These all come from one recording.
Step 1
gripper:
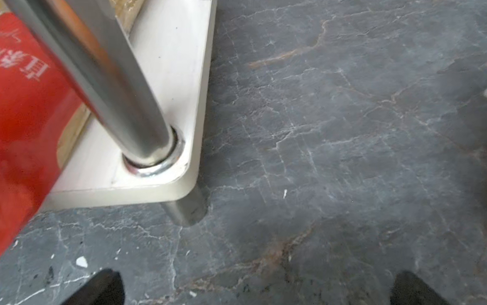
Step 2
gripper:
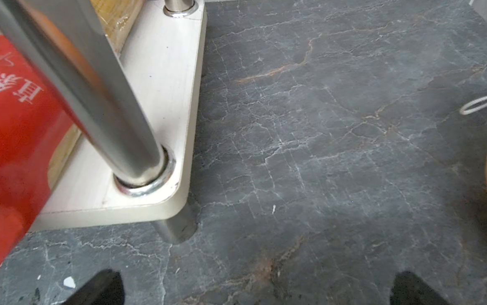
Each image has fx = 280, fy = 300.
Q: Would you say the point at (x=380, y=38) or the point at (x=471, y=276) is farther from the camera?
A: The point at (x=380, y=38).
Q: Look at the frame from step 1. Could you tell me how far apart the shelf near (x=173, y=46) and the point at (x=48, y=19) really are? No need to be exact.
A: ~5 inches.
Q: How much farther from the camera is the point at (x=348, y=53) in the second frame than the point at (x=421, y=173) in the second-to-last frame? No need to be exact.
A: 4 inches.
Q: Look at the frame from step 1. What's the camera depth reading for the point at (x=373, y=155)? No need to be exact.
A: ~8 inches.
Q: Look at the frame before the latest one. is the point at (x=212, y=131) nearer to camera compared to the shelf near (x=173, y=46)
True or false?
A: False.
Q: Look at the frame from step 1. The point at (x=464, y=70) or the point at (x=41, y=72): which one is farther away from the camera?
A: The point at (x=464, y=70).
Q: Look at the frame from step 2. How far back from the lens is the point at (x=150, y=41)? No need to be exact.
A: ~9 inches.
